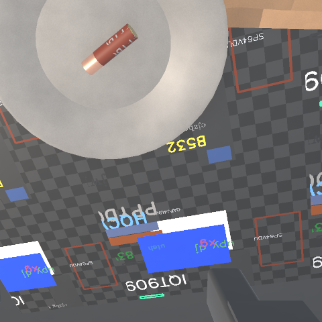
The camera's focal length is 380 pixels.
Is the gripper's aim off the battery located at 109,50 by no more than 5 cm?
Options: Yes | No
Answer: No
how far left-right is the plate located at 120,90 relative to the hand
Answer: 0.4 cm right
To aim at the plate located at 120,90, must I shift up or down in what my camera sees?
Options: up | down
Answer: up
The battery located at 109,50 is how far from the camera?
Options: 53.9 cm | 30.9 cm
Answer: 30.9 cm
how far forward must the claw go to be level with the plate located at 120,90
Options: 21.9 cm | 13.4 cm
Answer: 21.9 cm
